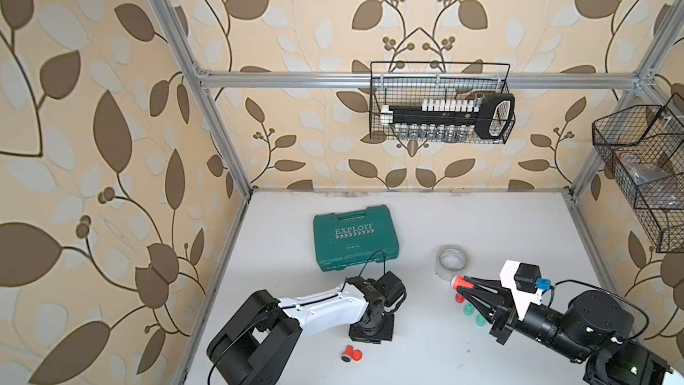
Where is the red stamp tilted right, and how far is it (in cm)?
(346, 358), 84.9 cm
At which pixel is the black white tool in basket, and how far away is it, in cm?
(491, 117), 85.3 cm
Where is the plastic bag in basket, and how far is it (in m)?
(657, 188), 0.715 m
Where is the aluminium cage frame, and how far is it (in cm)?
(651, 80), 89.6 cm
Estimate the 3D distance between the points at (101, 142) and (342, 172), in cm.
67.7
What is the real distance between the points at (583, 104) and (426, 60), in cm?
48.7
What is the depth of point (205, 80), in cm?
93.2
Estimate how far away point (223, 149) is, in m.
1.109
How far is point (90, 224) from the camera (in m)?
0.634
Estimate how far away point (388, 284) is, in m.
0.734
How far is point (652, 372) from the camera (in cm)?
46.8
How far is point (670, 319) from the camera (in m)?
0.855
